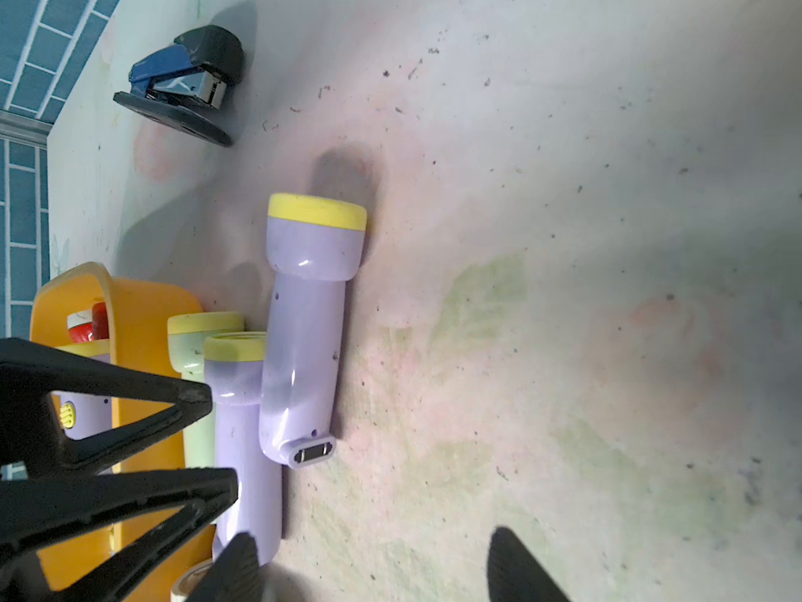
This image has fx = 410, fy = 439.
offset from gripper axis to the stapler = 13cm left; 9cm up
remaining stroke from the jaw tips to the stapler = 27cm
